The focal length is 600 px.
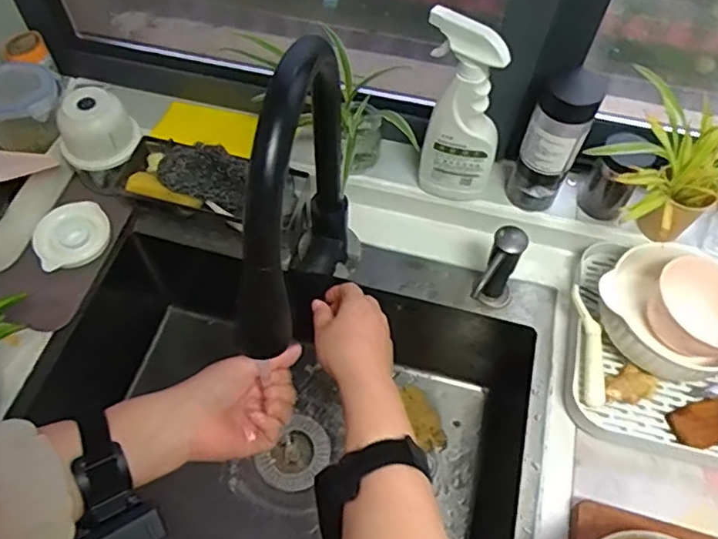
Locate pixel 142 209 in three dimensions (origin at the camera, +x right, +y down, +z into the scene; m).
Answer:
(-0.287, -0.080, 0.778)

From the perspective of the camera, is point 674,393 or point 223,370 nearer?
point 223,370

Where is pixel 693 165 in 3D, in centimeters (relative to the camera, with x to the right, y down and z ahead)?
(37.6, -11.8, 68.0)

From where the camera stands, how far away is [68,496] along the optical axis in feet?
1.316

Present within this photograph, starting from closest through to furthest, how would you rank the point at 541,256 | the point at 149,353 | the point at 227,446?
the point at 227,446 → the point at 541,256 → the point at 149,353

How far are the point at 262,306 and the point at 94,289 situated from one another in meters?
0.387

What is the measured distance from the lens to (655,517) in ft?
2.069

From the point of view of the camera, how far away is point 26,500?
0.384 meters

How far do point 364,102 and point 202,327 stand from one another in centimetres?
43.2

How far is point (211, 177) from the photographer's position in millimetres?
754

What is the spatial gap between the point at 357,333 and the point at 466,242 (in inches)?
13.20

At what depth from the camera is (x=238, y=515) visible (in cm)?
80.5

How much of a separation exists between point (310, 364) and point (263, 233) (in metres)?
0.325

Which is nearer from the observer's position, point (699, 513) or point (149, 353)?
point (699, 513)

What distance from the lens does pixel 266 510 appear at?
31.98 inches

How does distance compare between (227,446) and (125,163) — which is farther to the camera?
(125,163)

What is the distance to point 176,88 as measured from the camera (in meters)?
0.868

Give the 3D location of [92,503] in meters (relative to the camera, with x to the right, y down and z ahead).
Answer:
(-0.195, 0.170, 0.433)

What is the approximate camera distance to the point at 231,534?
789 mm

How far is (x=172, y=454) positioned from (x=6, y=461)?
11.7 centimetres

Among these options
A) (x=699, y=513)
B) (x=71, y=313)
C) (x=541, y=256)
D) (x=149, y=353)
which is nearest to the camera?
(x=699, y=513)

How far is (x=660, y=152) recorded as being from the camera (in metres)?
0.677

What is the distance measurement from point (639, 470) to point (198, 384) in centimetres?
48.1
